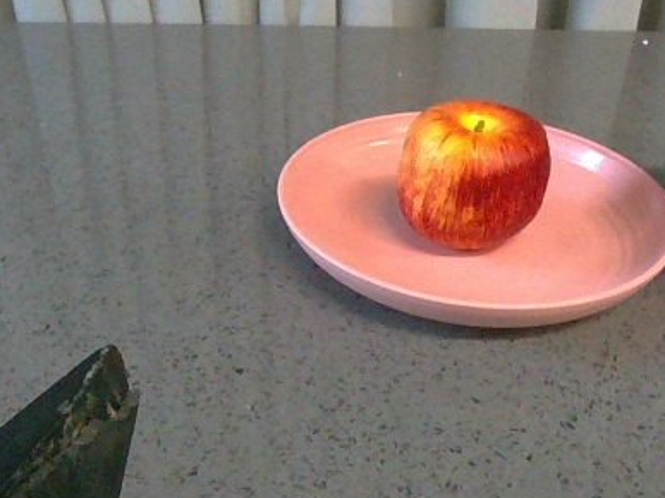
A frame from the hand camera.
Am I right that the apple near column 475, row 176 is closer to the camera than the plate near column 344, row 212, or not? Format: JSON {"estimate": true}
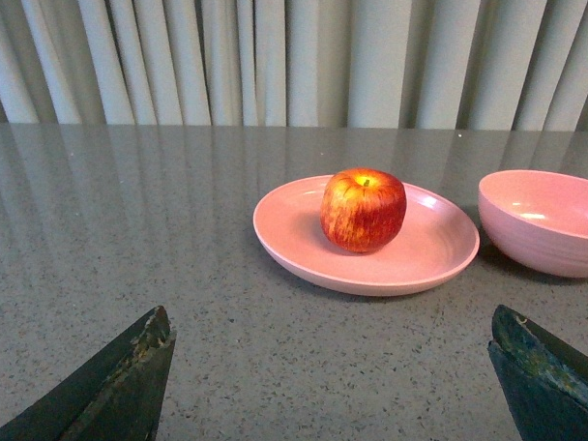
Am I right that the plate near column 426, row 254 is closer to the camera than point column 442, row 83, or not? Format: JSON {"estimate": true}
